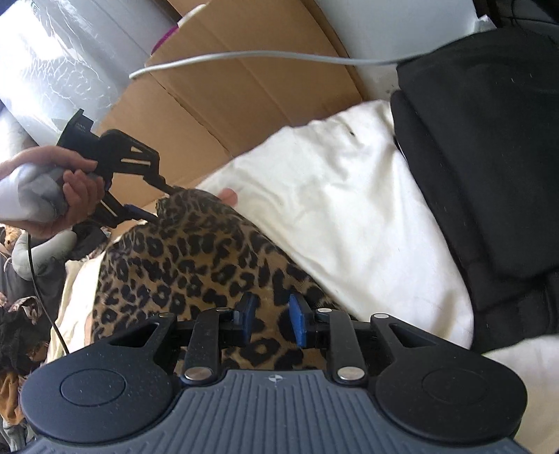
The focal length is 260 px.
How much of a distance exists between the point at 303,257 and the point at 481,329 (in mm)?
131

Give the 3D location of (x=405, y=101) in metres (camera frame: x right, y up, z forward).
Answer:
(0.114, 0.120, 0.185)

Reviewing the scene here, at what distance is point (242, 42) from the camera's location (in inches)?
9.46

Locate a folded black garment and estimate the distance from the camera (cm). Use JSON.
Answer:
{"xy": [489, 157], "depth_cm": 10.7}

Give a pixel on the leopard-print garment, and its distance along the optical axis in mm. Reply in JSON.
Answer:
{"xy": [196, 265], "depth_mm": 233}

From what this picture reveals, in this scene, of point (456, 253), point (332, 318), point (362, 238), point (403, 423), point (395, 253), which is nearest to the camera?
point (403, 423)

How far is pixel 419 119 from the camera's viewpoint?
166 mm

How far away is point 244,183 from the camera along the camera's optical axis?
0.976ft

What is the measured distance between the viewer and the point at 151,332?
8.0cm

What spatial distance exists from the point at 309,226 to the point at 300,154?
0.09 metres

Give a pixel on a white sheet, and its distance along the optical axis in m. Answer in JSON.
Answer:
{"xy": [349, 217], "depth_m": 0.188}

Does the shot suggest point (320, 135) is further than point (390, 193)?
Yes

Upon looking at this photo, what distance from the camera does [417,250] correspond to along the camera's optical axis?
0.13 m

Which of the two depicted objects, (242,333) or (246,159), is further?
(246,159)

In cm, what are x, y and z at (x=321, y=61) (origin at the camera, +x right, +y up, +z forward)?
(5.4, 20.5, 25.1)

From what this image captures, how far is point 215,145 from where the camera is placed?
1.291 feet

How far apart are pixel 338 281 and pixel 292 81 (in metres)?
0.25

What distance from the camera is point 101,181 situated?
23.3 cm

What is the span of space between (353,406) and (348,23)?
0.34m

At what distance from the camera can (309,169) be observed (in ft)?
0.77
